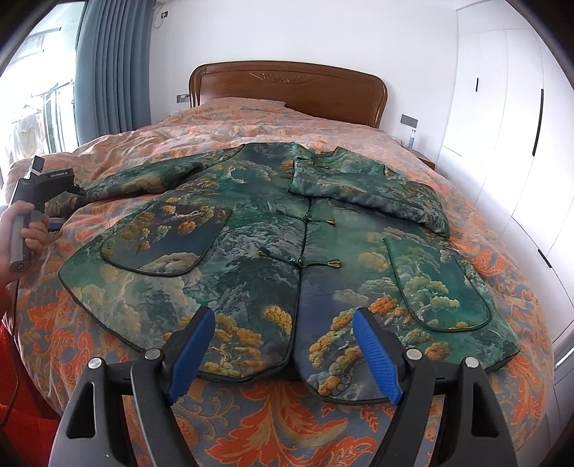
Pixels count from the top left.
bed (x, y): (251,423)
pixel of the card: not in view
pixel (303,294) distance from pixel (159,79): 2532 millimeters
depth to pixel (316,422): 135 millimeters
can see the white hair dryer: NO
